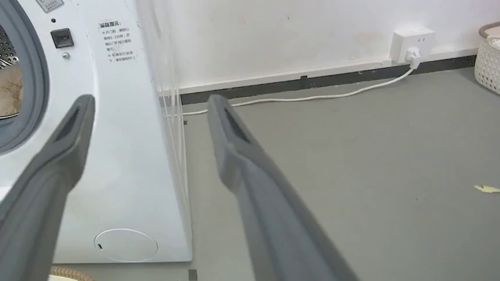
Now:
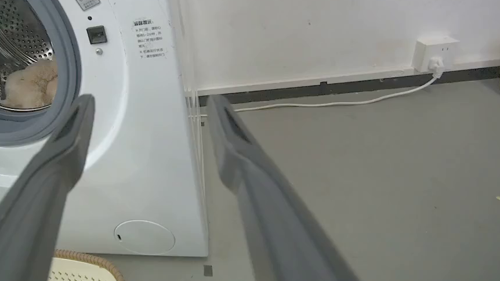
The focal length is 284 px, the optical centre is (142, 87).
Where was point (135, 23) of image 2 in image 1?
[101, 25]
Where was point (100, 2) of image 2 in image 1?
[63, 3]
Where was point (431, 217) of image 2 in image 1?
[412, 209]
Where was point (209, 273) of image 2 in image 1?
[194, 277]
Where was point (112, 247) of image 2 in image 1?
[93, 256]
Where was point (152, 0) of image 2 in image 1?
[118, 0]
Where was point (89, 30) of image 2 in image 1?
[53, 33]
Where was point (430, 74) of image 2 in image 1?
[407, 65]
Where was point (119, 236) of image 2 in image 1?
[100, 245]
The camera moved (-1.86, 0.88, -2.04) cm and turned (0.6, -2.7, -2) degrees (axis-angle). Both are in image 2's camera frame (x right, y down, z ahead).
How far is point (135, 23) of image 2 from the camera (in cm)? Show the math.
Same point in image 1: (101, 25)
Lens distortion: small
Without the rotation = (101, 25) rotated by (-0.6, 2.7, 2) degrees = (117, 27)
Parallax in x = 117 - 135 = -18 px
Pixels from centre = 117 - 142 = -25 px
Depth = (focal length × move right - pixels from centre × move ahead) / parallax = (284 × (-1.86) - (-25) × (-2.04)) / (-18) = (-528.24 - 51) / (-18) = -579.24 / (-18) = 32.2 cm
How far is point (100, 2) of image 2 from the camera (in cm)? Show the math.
Same point in image 1: (63, 3)
Lens distortion: small
Without the rotation = (63, 3) rotated by (-0.6, 2.7, 2) degrees = (80, 5)
Parallax in x = 80 - 100 = -20 px
Pixels from centre = 80 - 142 = -62 px
Depth = (focal length × move right - pixels from centre × move ahead) / parallax = (284 × (-1.86) - (-62) × (-2.04)) / (-20) = (-528.24 - 126.48) / (-20) = -654.72 / (-20) = 32.7 cm
